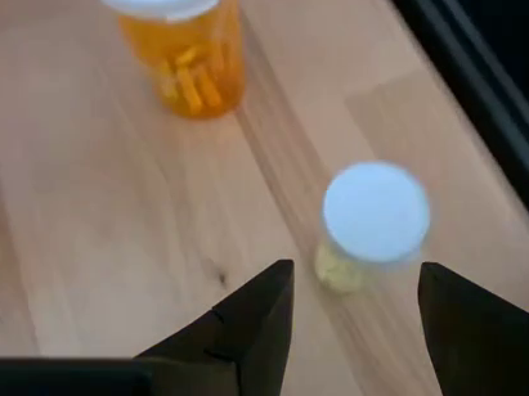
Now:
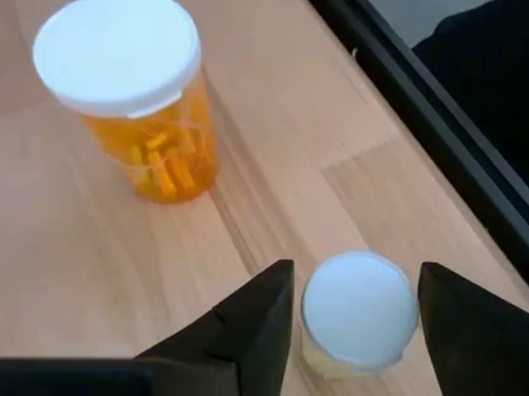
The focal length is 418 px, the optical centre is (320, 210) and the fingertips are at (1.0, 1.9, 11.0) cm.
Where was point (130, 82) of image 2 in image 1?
out of view
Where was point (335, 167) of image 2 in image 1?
[357, 96]
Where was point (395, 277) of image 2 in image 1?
[415, 185]
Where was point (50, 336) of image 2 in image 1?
[83, 243]
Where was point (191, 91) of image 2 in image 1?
[226, 1]
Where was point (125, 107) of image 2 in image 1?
[163, 8]
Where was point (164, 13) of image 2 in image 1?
out of view
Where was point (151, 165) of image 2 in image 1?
[180, 78]
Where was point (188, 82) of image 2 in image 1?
out of view
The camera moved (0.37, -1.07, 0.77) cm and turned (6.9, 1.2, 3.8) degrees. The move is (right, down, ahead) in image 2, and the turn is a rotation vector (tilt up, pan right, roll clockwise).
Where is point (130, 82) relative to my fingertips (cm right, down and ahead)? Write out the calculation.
In image 1: out of view, so can't triangulate
Depth ≈ 11.5 cm
Right of the camera = (x - centre x) · depth / focal length = (130 - 320) · 11.5 / 418 = -5.2 cm
Down from the camera = (y - centre y) · depth / focal length = (82 - 210) · 11.5 / 418 = -3.5 cm
From the fingertips = (right, down, depth) - fingertips = (-5.2, -3.5, 11.5) - (1.0, 1.9, 11.0) = (-6.2, -5.4, 0.5) cm
Would closing now pinch that exact spot? no
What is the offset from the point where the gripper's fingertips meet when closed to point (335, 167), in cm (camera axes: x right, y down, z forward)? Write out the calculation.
In image 1: (357, 96)
Lens distortion: small, but there's too little parallax to triangulate reliably
Depth ≈ 18.4 cm
Right of the camera = (x - centre x) · depth / focal length = (335 - 320) · 18.4 / 418 = 0.7 cm
Down from the camera = (y - centre y) · depth / focal length = (167 - 210) · 18.4 / 418 = -1.9 cm
From the fingertips = (right, down, depth) - fingertips = (0.7, -1.9, 18.4) - (1.0, 1.9, 11.0) = (-0.3, -3.8, 7.4) cm
Would closing now pinch that exact spot? no
